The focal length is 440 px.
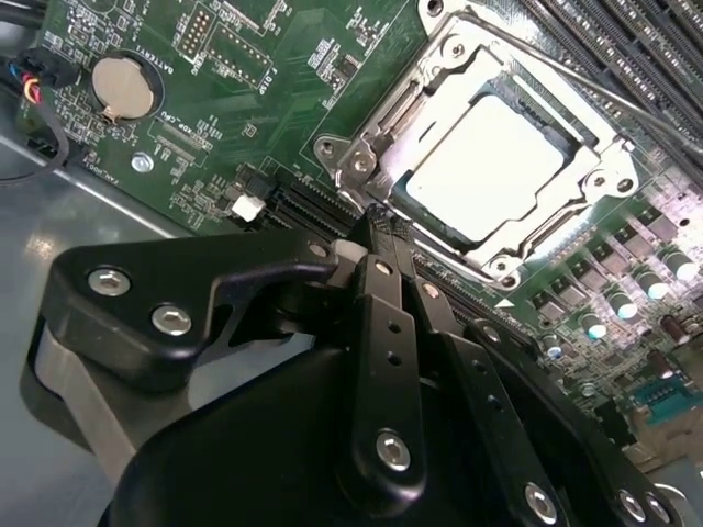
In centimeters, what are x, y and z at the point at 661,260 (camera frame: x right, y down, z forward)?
(12.6, 0.0, 17.4)

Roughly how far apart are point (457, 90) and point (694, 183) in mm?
97

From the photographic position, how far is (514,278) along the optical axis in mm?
183

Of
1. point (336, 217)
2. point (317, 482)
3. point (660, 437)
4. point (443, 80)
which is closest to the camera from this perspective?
point (317, 482)

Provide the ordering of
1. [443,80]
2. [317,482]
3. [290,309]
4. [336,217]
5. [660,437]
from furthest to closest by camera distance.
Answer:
[660,437], [336,217], [443,80], [290,309], [317,482]

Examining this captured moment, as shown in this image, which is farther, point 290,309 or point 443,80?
point 443,80

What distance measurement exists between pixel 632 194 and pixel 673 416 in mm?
122

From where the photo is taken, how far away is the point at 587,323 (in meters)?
0.189

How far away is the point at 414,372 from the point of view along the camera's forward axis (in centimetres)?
8.1

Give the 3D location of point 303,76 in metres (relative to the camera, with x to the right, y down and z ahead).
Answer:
(-0.015, -0.061, 0.143)

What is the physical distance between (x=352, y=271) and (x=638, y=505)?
7.8 cm

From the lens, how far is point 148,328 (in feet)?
0.219

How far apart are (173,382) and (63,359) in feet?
0.060

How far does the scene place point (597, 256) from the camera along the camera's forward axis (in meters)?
0.172

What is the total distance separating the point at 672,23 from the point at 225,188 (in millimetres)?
154

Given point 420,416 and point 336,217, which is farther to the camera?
point 336,217

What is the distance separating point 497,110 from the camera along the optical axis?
5.42 inches

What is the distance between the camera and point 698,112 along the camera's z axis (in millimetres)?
142

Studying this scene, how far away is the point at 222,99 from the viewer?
148 millimetres

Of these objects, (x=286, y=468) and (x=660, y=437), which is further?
(x=660, y=437)

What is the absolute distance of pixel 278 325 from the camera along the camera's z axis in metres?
0.106

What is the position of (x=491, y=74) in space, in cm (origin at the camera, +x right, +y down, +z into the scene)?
(4.4, -5.8, 13.3)

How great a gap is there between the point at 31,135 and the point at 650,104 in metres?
0.210
